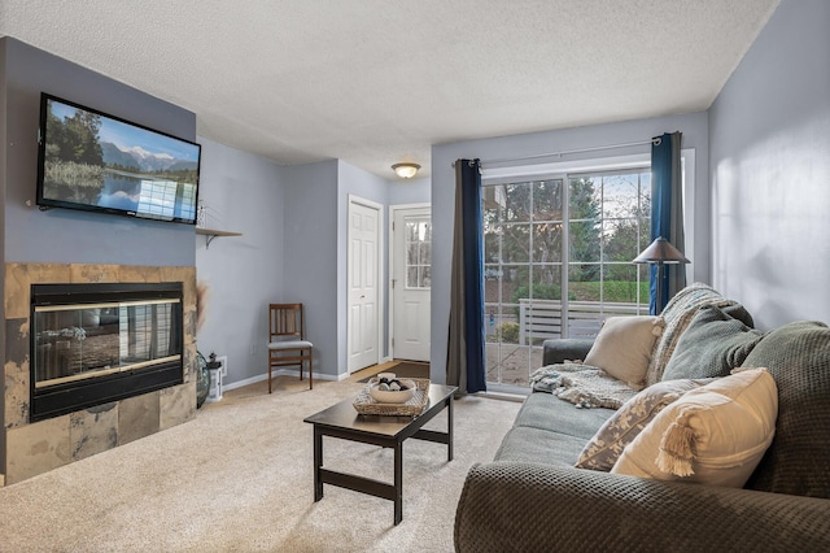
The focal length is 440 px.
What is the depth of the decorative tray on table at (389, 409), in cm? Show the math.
Edge pixels: (354, 398), (428, 400)
Physical size: about 37.2 cm
Size in the image = sqrt((428 - 354)^2 + (400 - 398)^2) = 74 px
Depth = focal length * physical size / size in the image = 440 * 37.2 / 74 = 221.2 cm
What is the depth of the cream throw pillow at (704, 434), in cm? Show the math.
Edge pixels: (625, 447), (769, 447)
Physical size: about 31.7 cm
Size in the image = 769 - 625 = 144 px
Depth = focal length * physical size / size in the image = 440 * 31.7 / 144 = 96.9 cm
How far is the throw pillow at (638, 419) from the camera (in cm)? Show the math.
Edge pixels: (574, 465), (713, 379)
Physical size: about 47.3 cm
Size in the image = sqrt((713 - 574)^2 + (465 - 379)^2) = 163 px
Depth = focal length * physical size / size in the image = 440 * 47.3 / 163 = 127.7 cm
